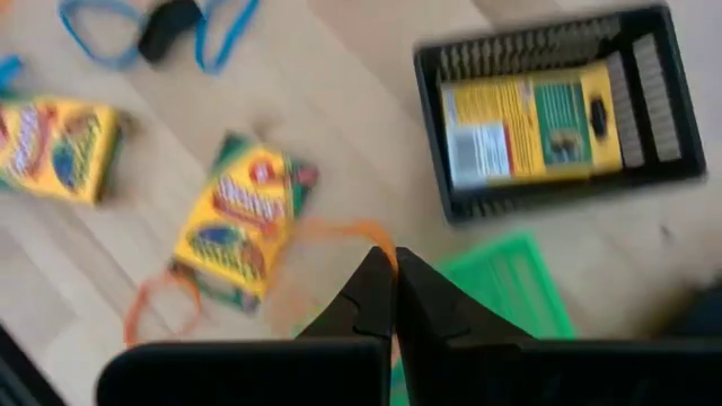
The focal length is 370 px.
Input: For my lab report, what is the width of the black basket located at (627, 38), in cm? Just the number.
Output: 10.6
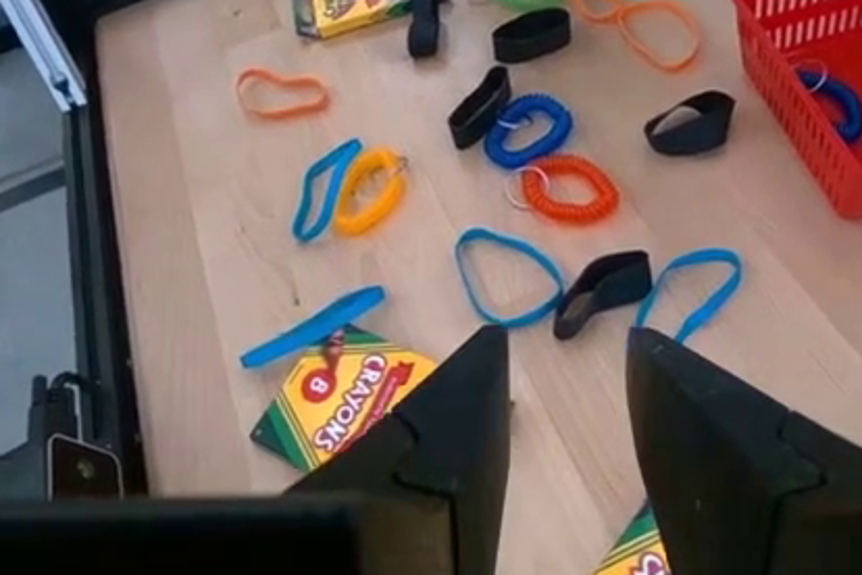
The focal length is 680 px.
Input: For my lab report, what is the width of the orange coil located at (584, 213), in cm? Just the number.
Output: 5.3
